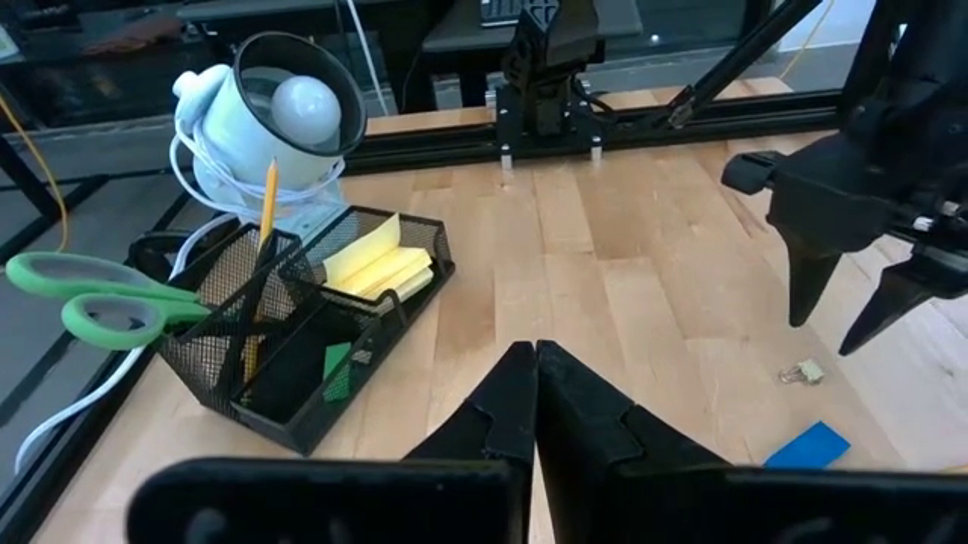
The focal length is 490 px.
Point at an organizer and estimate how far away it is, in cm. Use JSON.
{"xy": [283, 318], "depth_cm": 36.1}
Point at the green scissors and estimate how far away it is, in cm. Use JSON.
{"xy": [106, 289], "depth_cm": 25.8}
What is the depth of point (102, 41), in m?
1.642
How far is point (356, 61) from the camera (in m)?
0.860
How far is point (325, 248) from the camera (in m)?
0.404
